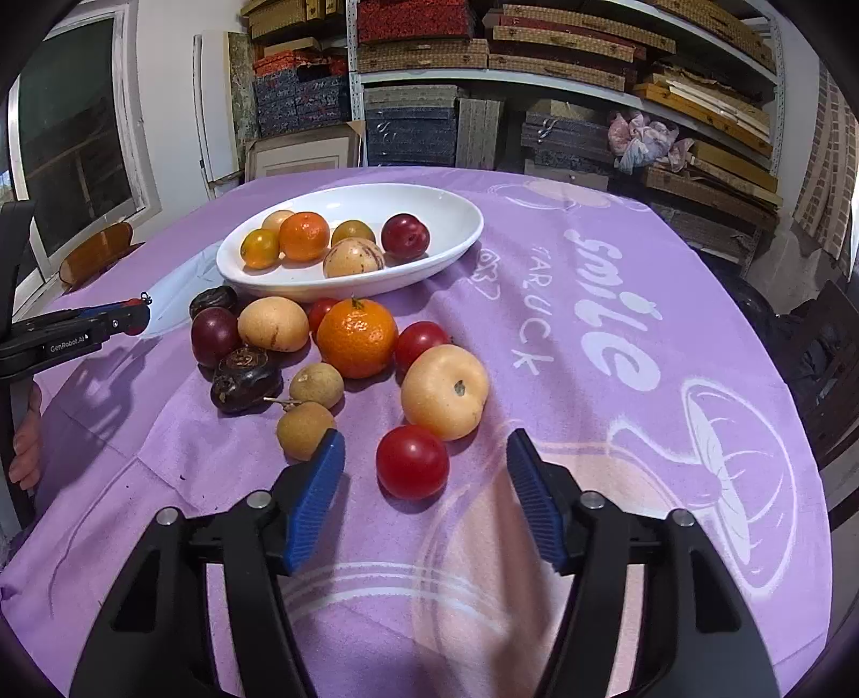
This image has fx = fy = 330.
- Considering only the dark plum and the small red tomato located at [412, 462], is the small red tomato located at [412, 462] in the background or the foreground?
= the foreground
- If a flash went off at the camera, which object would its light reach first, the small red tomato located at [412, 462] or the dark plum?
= the small red tomato
